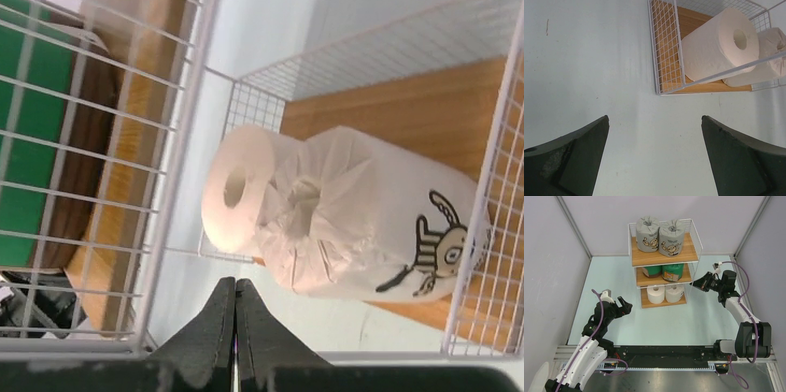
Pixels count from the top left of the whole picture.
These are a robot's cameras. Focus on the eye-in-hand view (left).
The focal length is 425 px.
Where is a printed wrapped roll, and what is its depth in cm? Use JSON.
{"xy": [376, 226], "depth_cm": 21.8}
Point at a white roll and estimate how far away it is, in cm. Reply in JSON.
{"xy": [241, 188], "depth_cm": 36.2}
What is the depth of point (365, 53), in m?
0.41
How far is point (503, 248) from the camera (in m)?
0.26
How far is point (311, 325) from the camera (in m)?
0.42
